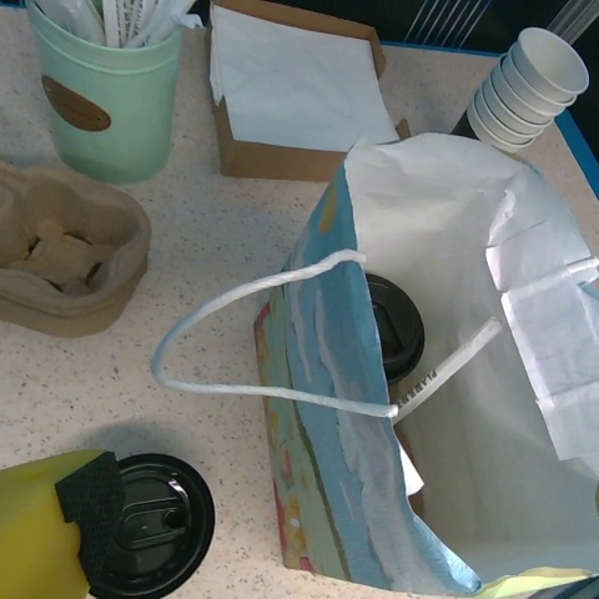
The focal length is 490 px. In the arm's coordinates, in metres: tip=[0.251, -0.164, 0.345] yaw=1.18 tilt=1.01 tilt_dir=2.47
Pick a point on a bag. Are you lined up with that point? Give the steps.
Bag: at (447, 217)
Going straight down, the gripper lands at: (186, 525)
Error right in the picture ≈ 0.125 m
Error up in the picture ≈ 0.190 m
Picture right, in the arm's axes = (cos(yaw), sin(yaw)) = (cos(1.18), sin(1.18)) = (0.381, 0.925)
Picture up, in the arm's axes = (-sin(yaw), cos(yaw)) = (-0.925, 0.381)
Move = error right × picture right + error up × picture up = 0.125 × (0.381, 0.925) + 0.190 × (-0.925, 0.381) = (-0.128, 0.188) m
Target = tip + move = (0.251, -0.164) + (-0.128, 0.188) = (0.123, 0.024) m
Length of the move = √((-0.128)² + 0.188²) = 0.227 m
Lined up (within 0.02 m)? 0.227 ≥ 0.02, so no
